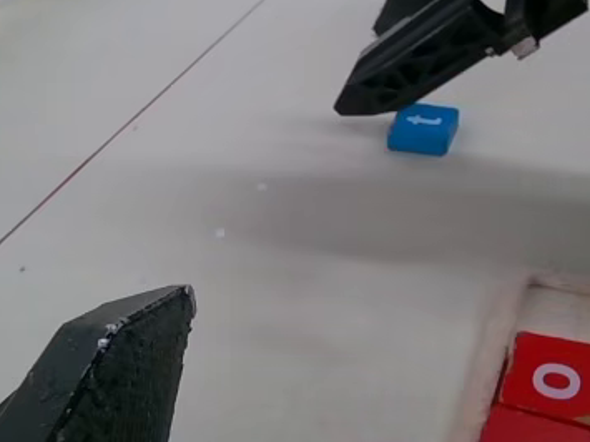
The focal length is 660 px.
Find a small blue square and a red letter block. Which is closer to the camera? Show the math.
Small blue square: at (426, 128), depth ~ 31.0 cm
Red letter block: at (554, 378), depth ~ 20.8 cm
Depths: 20.8 < 31.0
Closer to the camera: red letter block
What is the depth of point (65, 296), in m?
0.26
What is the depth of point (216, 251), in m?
0.27
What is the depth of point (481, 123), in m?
0.33
